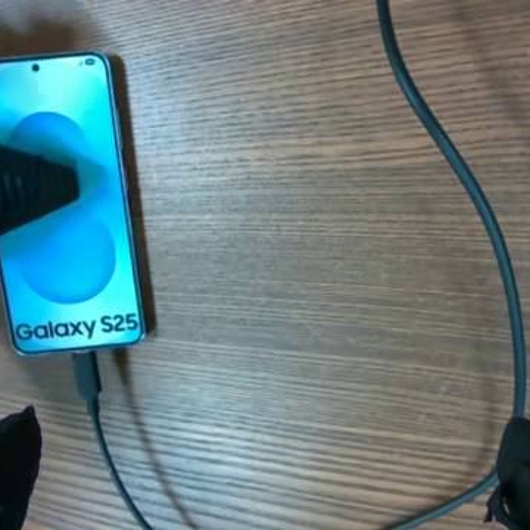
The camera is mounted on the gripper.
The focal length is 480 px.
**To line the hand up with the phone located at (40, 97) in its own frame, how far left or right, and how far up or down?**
11.1 centimetres to the left, 4.9 centimetres up

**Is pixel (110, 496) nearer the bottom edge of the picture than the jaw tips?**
Yes

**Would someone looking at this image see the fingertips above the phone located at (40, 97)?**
No

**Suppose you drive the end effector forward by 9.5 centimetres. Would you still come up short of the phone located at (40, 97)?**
Yes

